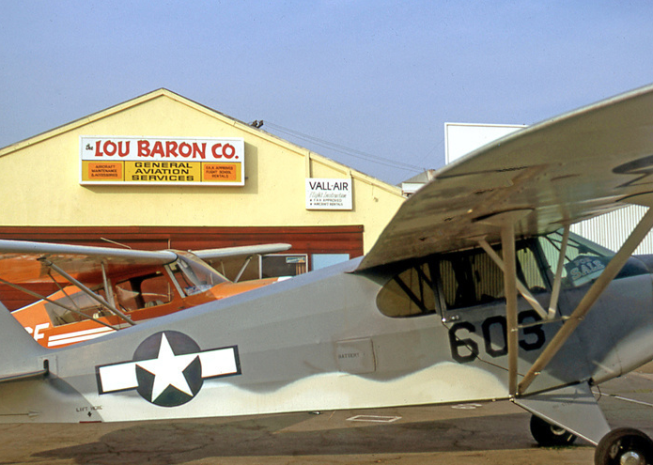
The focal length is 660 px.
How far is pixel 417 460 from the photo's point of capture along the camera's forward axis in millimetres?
7006

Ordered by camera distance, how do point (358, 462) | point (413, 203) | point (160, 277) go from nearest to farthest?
point (413, 203), point (358, 462), point (160, 277)

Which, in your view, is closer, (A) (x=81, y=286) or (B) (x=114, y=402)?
(B) (x=114, y=402)

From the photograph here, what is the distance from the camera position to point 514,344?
18.7ft

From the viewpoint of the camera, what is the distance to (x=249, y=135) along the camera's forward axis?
1948 centimetres

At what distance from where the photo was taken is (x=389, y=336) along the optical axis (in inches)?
247

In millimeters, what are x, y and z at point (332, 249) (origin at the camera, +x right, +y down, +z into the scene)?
(172, 507, 19564)

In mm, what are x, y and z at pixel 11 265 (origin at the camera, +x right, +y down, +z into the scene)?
(-5119, 543, 10907)

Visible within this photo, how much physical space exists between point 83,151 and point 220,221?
4155 millimetres

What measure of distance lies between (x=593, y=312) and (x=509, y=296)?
1.31 m

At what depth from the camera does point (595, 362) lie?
620cm

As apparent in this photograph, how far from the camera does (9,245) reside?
29.4 ft

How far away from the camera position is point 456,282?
6345mm

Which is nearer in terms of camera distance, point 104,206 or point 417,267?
point 417,267

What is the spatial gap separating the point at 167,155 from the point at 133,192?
140cm

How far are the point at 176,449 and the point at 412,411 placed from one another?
161 inches

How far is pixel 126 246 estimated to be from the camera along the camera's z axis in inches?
726

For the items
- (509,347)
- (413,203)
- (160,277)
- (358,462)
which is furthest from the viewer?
(160,277)

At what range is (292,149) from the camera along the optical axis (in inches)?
770

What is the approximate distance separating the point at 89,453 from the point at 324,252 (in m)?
12.1

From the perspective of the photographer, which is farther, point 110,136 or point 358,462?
point 110,136

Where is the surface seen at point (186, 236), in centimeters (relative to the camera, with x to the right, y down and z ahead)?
(-396, 12, 1889)

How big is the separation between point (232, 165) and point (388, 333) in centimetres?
1347
